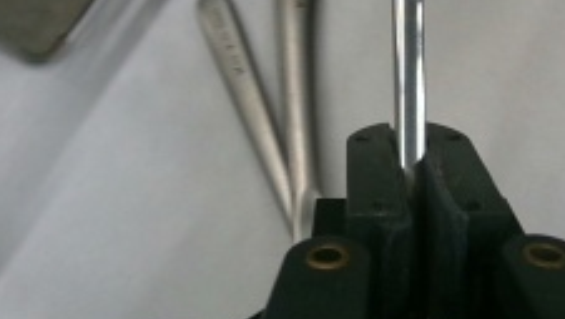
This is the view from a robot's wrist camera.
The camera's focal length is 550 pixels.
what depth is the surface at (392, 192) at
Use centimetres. 8
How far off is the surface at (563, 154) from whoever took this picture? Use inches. 7
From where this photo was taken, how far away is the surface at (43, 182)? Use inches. 8
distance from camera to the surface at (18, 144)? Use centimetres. 20
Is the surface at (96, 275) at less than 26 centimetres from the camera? Yes
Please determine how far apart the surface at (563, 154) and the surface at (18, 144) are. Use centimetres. 18
